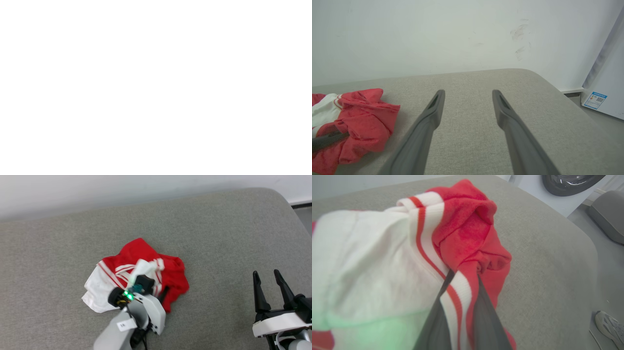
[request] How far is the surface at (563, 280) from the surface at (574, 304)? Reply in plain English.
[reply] Straight line: 0.043 metres.
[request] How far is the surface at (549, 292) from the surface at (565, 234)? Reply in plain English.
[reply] Straight line: 0.213 metres.
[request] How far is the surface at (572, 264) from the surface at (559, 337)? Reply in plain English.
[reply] Straight line: 0.167 metres.
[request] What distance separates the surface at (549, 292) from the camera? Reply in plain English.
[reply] About 0.187 metres.
